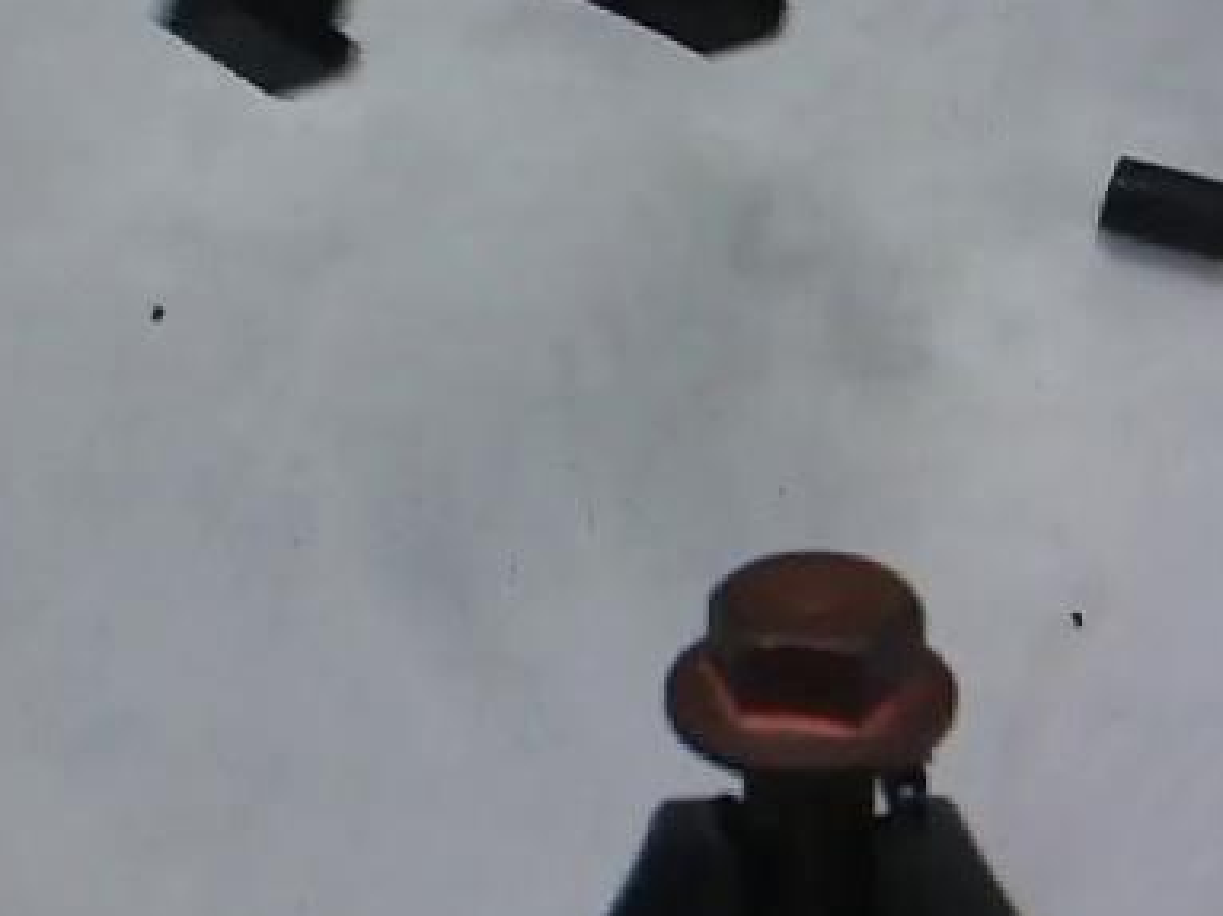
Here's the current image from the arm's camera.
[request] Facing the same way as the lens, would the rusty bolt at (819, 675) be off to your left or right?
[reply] right
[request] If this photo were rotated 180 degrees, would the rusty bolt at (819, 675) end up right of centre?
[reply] no
